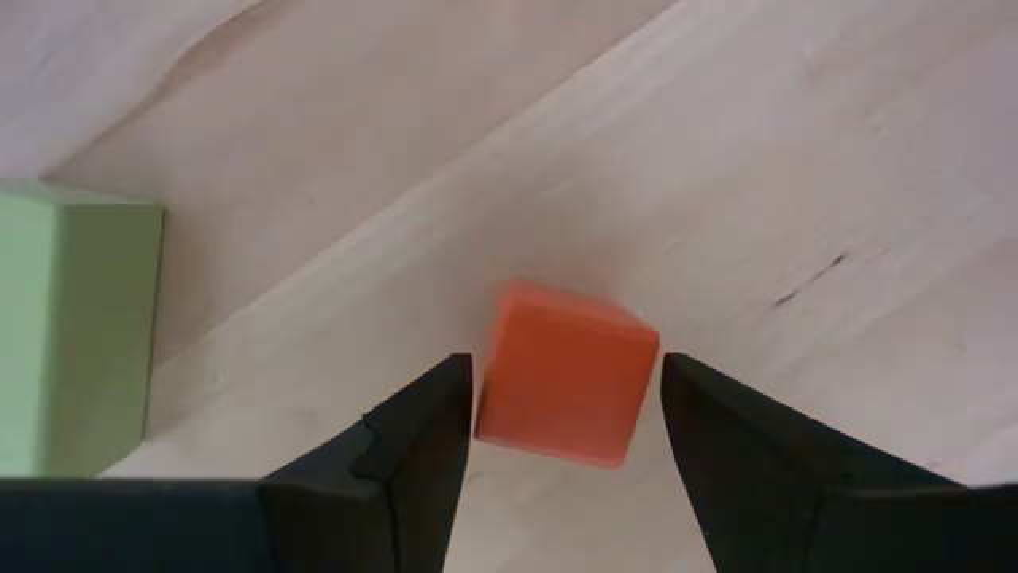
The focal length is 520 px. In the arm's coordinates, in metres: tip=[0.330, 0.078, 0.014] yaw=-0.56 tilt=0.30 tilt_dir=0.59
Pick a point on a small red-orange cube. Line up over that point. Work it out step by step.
Small red-orange cube: pixel (568, 374)
Spot straight below the gripper: (561, 381)
Error right in the image ≈ 0.001 m
Error up in the image ≈ 0.002 m
Image right, in the arm's axes = (cos(yaw), sin(yaw)) = (cos(-0.56), sin(-0.56)) = (0.847, -0.531)
Image up, in the arm's axes = (-sin(yaw), cos(yaw)) = (0.531, 0.847)
Move = error right × image right + error up × image up = 0.001 × (0.847, -0.531) + 0.002 × (0.531, 0.847) = (0.002, 0.001) m
Target = tip + move = (0.330, 0.078) + (0.002, 0.001) = (0.332, 0.079) m
Length of the move = √(0.002² + 0.001²) = 0.002 m
Lined up before moving (within 0.02 m)? 0.002 < 0.02, so yes
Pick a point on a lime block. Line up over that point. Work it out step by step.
Lime block: pixel (72, 325)
Spot straight below the gripper: (561, 381)
Error right in the image ≈ -0.096 m
Error up in the image ≈ 0.013 m
Image right, in the arm's axes = (cos(yaw), sin(yaw)) = (cos(-0.56), sin(-0.56)) = (0.847, -0.531)
Image up, in the arm's axes = (-sin(yaw), cos(yaw)) = (0.531, 0.847)
Move = error right × image right + error up × image up = -0.096 × (0.847, -0.531) + 0.013 × (0.531, 0.847) = (-0.074, 0.062) m
Target = tip + move = (0.330, 0.078) + (-0.074, 0.062) = (0.256, 0.140) m
Length of the move = √((-0.074)² + 0.062²) = 0.097 m
Lined up before moving (within 0.02 m)? 0.097 ≥ 0.02, so no
